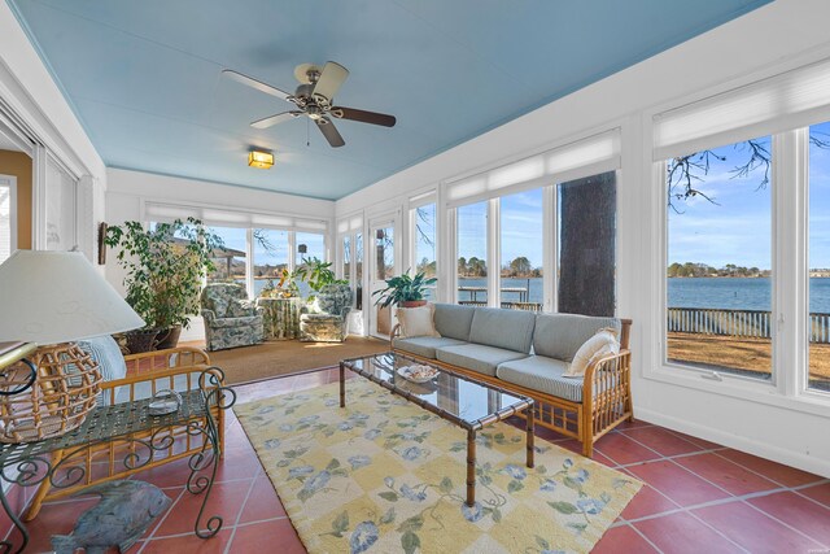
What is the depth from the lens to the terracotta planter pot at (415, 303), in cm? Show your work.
Edge pixels: (400, 305), (427, 303)
Actual span across the line of sight ≈ 33.1 cm
Span in pixels = √((427 - 400)² + (305 - 303)²) = 27 px
Focal length ≈ 340 px
Depth = focal length × actual span / span in pixels = 340 × 33.1 / 27 = 416.8 cm
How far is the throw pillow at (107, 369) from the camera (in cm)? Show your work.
Edge pixels: (88, 339), (110, 403)
Actual span across the line of sight ≈ 37.3 cm
Span in pixels = √((110 - 88)² + (403 - 339)²) = 68 px
Depth = focal length × actual span / span in pixels = 340 × 37.3 / 68 = 186.5 cm
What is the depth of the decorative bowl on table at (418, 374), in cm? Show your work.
Edge pixels: (398, 373), (439, 373)
Actual span across the line of sight ≈ 30.9 cm
Span in pixels = 439 - 398 = 41 px
Depth = focal length × actual span / span in pixels = 340 × 30.9 / 41 = 256.2 cm
